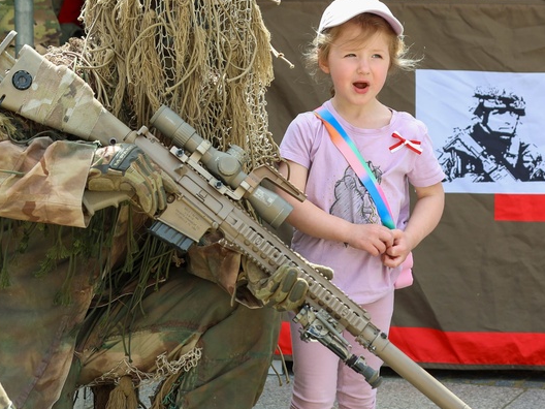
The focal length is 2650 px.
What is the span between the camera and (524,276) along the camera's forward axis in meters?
9.34

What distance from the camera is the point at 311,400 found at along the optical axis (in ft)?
21.7

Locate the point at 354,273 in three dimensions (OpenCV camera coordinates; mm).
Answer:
(209, 175, 6743)

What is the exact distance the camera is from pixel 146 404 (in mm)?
7153

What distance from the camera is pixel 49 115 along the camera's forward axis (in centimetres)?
577

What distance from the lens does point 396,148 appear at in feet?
22.3

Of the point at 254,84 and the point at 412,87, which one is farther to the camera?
the point at 412,87

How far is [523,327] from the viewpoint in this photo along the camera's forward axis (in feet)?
30.8

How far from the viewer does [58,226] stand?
616 cm

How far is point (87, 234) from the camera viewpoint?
6.25m

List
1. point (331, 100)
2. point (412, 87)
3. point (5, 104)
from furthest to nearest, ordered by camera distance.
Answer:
point (412, 87)
point (331, 100)
point (5, 104)

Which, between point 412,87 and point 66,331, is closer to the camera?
point 66,331

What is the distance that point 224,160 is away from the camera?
19.2ft

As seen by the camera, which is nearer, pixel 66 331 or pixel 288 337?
pixel 66 331

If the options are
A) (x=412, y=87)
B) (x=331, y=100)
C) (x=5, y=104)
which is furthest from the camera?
(x=412, y=87)

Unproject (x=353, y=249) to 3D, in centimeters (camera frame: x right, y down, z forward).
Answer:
(21, 11, 676)

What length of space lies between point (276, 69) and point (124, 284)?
9.48 feet

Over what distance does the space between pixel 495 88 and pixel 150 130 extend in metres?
3.29

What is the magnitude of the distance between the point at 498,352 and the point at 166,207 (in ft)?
12.3

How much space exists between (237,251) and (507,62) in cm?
330

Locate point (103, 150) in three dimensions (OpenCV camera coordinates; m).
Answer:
(-0.36, -0.12, 5.70)

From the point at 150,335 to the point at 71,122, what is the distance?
802 millimetres

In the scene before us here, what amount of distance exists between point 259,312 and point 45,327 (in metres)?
0.55
